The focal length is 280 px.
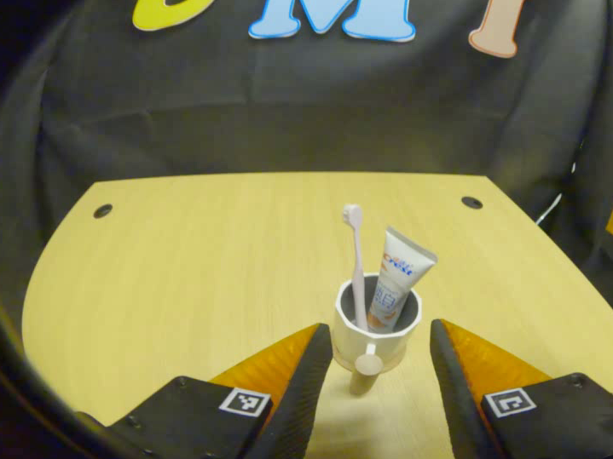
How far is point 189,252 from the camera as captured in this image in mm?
434

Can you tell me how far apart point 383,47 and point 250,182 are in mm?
453

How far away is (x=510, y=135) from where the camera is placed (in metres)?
0.53

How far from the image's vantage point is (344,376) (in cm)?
26.9

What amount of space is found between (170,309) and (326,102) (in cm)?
54.7

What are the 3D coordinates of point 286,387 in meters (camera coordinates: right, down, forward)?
(-0.013, 0.067, 0.088)

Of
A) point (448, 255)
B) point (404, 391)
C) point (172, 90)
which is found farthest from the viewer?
point (172, 90)

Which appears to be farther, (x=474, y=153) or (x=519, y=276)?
(x=474, y=153)

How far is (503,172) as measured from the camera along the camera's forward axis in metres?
0.61

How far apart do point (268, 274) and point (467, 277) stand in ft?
1.02

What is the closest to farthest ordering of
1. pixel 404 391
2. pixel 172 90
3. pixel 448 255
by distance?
pixel 404 391
pixel 448 255
pixel 172 90

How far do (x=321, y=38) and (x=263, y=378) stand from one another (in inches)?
24.75

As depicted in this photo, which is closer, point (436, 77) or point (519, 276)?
point (519, 276)

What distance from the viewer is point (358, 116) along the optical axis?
1.879ft

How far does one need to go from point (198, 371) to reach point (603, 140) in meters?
1.03

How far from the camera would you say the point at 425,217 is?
505mm

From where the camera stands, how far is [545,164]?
56.3 centimetres

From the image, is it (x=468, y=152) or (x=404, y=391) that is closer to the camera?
(x=404, y=391)

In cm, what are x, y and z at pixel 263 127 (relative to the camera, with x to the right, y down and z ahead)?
(-11.5, -26.7, 60.1)

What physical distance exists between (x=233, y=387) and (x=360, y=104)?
62.2 centimetres

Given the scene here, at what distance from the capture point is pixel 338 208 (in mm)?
530

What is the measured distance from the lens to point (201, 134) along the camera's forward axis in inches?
24.04

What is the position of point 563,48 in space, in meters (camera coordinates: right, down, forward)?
(0.601, -0.549, 0.297)
